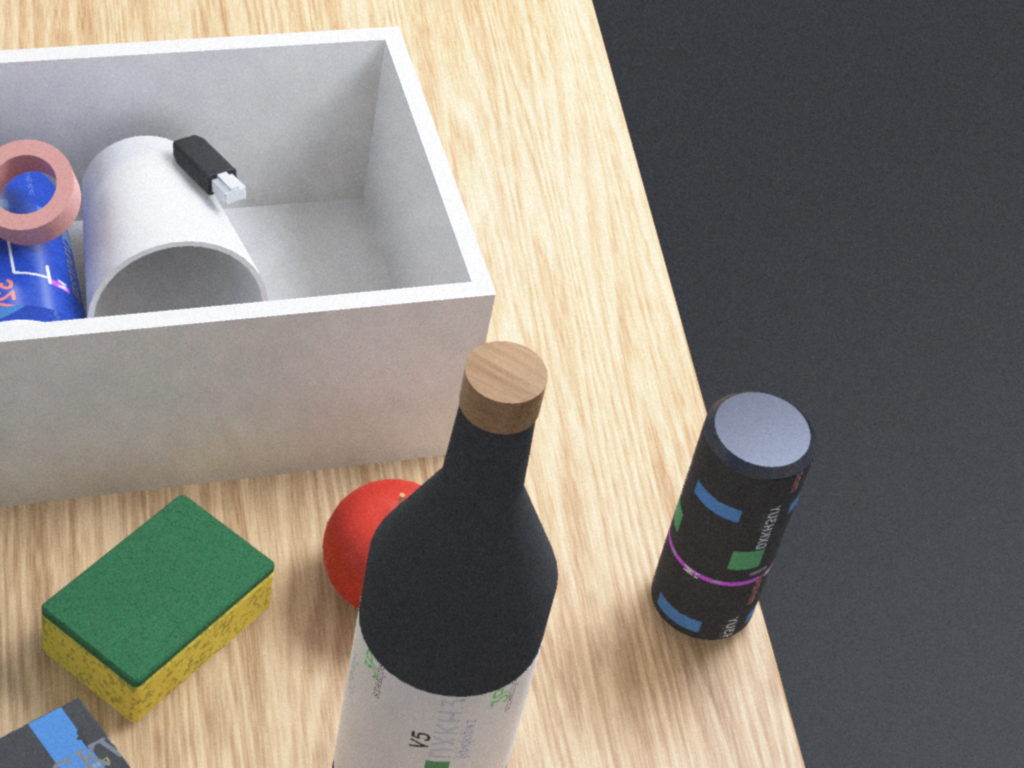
[INFO] the sponge near (156,607)-the spot at (129,121) closer to camera: The sponge near (156,607).
[INFO] the spot at (766,602)-the cup near (150,218) closer to camera: The cup near (150,218).
[INFO] the can near (732,514)-the spot at (937,458) closer to camera: The can near (732,514).
[INFO] the spot at (381,296)-the spot at (865,766) closer to camera: The spot at (381,296).
[INFO] sensor-to-spot at (519,273) distance: 126.7 centimeters.
[INFO] d(the can near (732,514), the sponge near (156,607)): 26.9 centimeters.
